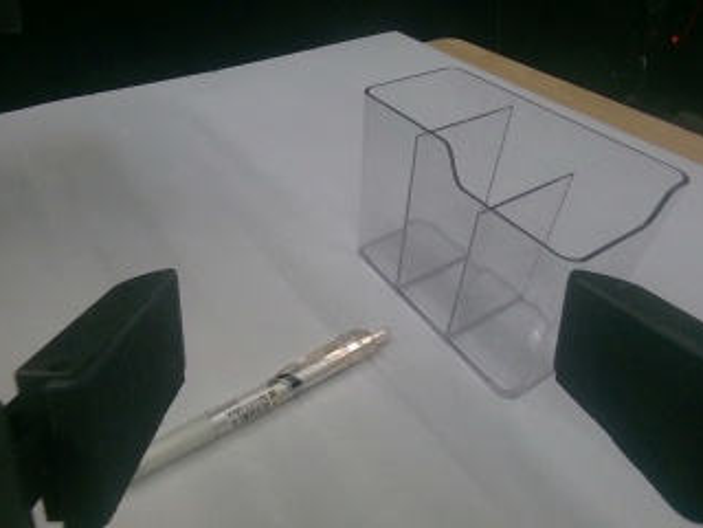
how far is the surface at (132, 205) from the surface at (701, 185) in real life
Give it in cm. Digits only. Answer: 41.4
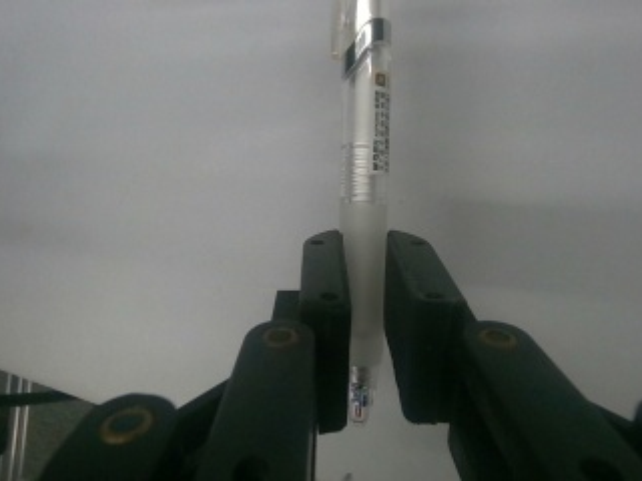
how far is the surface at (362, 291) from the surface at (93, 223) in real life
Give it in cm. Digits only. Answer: 14.0
